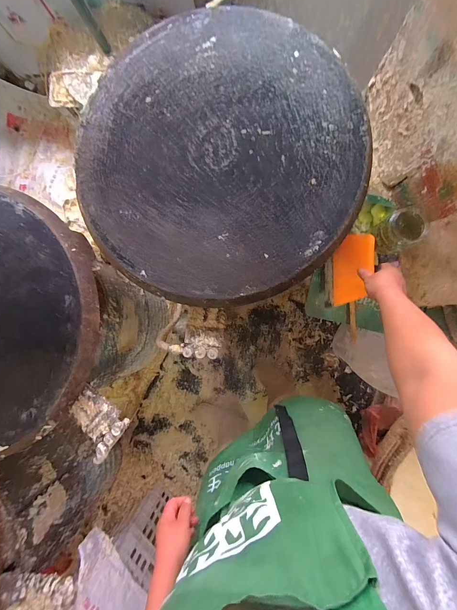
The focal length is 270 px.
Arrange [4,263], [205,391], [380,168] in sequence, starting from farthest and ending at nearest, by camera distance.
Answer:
[205,391], [380,168], [4,263]

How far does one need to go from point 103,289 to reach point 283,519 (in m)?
0.70

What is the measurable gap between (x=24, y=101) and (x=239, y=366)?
1.81 meters

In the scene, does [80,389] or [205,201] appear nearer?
[205,201]

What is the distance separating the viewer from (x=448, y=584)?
0.15m

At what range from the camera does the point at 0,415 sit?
61.0 cm

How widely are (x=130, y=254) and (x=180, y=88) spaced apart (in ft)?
1.23

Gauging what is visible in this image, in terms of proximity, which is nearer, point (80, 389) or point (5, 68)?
point (80, 389)

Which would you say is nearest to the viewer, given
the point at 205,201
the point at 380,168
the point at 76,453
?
the point at 205,201

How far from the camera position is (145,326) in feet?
3.40

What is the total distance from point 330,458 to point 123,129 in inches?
31.24

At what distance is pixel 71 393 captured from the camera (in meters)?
0.61

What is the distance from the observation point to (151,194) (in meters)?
0.59

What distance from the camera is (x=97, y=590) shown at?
2.556 feet

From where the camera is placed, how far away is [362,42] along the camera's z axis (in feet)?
2.68

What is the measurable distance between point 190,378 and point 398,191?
44.22 inches

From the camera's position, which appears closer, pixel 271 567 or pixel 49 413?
pixel 271 567

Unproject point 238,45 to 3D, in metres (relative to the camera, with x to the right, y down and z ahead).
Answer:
(0.022, -0.554, 0.584)

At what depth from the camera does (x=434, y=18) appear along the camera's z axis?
0.52 meters

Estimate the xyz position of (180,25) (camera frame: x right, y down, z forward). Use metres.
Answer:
(-0.106, -0.620, 0.609)

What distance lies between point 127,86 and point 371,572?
85.5 cm

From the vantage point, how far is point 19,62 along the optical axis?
55.67 inches

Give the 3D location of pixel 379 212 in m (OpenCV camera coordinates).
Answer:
(0.423, -0.258, 0.758)
